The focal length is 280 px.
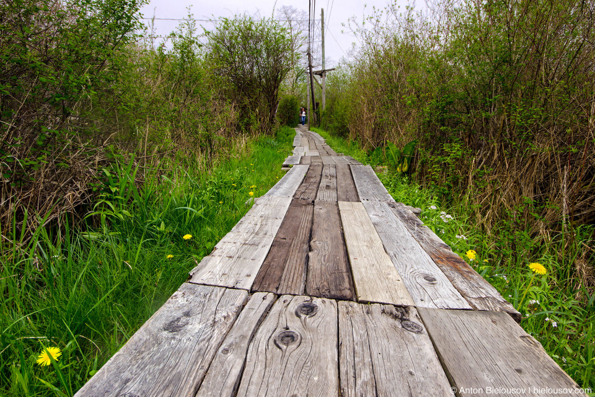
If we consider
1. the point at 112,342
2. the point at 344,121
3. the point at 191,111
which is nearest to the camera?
the point at 112,342

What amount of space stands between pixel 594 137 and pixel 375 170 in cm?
288

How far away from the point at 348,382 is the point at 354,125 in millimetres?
8272

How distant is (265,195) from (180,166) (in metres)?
1.33

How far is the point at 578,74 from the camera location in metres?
2.55

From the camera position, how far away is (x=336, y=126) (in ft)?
39.0

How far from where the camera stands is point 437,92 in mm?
3703

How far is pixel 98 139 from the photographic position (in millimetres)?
2623

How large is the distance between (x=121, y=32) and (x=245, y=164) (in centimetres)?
250

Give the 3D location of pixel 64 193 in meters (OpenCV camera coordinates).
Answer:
(-1.84, -0.04, 2.21)

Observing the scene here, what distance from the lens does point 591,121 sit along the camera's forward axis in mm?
2254

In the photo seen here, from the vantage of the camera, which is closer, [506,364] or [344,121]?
[506,364]

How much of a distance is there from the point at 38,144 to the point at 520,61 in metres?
4.29

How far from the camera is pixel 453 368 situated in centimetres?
93

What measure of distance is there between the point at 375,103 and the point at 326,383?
6.27 metres

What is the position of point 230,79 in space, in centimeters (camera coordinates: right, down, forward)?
(-177, -315, 740)

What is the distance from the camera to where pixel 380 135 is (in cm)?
637

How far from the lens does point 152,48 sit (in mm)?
3646

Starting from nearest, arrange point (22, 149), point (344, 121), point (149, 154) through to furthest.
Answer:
point (22, 149), point (149, 154), point (344, 121)

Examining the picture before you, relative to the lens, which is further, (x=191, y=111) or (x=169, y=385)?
(x=191, y=111)

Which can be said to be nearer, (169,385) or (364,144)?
(169,385)

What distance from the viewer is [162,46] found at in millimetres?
3672

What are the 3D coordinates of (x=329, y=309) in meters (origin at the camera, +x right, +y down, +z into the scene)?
(0.14, 0.48, 1.22)
